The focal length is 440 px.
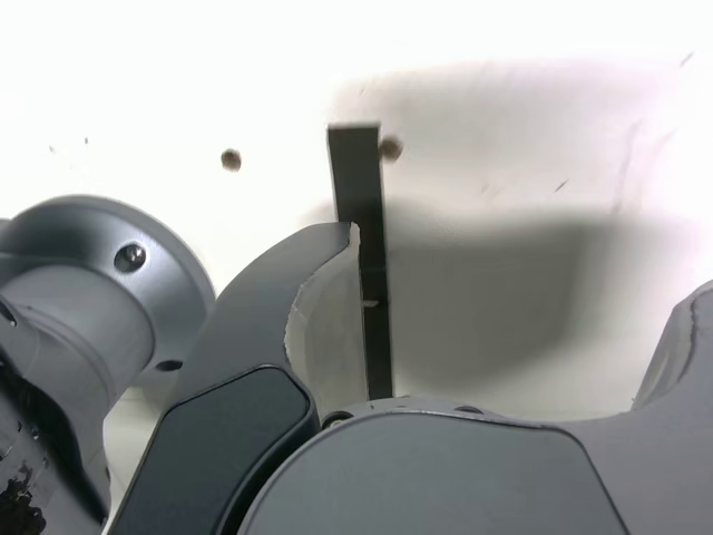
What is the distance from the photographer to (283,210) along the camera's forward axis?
18.5cm

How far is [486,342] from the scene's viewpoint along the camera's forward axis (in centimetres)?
20.8

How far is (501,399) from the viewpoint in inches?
8.87

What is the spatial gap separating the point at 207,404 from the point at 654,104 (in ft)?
0.561

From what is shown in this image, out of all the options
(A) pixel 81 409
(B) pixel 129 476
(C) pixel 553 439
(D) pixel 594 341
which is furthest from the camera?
(B) pixel 129 476

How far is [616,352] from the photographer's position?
20.3 centimetres

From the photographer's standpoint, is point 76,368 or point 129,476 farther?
point 129,476

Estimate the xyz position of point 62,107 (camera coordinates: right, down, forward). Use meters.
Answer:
(-0.116, -0.064, 0.172)

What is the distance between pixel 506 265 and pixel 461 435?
0.142 metres

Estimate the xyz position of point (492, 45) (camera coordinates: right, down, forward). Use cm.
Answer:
(4.7, -7.6, 14.6)

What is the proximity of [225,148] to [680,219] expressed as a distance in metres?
0.182

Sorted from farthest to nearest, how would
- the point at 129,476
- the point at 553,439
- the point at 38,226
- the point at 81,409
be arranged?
1. the point at 129,476
2. the point at 38,226
3. the point at 81,409
4. the point at 553,439

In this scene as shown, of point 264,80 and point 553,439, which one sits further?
point 264,80

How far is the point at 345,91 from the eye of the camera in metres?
0.159

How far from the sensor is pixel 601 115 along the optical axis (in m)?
0.154

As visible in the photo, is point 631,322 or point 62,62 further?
point 631,322

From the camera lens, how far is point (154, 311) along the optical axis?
0.193 meters

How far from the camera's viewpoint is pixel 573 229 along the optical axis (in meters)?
0.176

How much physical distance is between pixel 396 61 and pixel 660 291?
0.147m

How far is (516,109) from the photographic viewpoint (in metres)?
0.156

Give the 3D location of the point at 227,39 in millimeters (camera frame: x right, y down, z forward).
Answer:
(-45, -82, 154)

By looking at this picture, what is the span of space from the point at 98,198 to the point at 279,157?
0.275 ft

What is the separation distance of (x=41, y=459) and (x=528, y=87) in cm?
20.4
